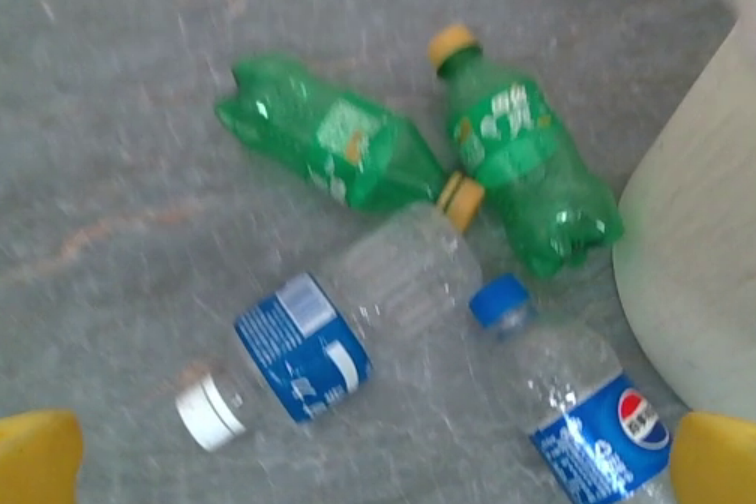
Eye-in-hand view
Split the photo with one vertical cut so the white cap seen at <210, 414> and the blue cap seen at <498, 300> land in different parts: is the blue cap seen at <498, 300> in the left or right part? Right.
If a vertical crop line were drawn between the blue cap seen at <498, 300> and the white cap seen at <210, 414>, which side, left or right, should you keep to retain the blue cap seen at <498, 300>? Right.
